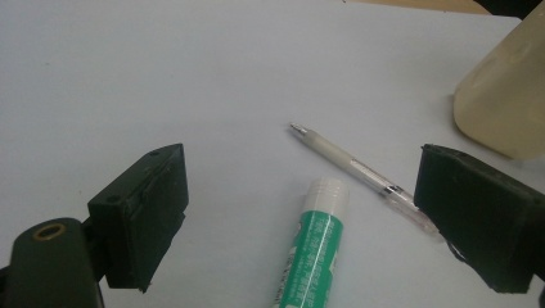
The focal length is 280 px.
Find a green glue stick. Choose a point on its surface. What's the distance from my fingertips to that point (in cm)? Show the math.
Where the fingertips would meet: pixel (297, 169), depth: about 11.2 cm
Green glue stick: pixel (307, 277), depth: about 13.2 cm
Forward = object depth - fingertip depth = 13.2 - 11.2 = 2.0 cm
Right of the fingertips: about 0.7 cm
Down from the fingertips: about 5.3 cm
Straight-line distance = sqrt(forward^2 + right^2 + down^2) = sqrt(2.0^2 + 0.7^2 + 5.3^2) = 5.7 cm
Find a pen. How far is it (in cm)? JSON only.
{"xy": [332, 152], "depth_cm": 20.5}
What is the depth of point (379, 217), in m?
0.19
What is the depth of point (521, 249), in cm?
6.4
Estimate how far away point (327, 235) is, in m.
0.15
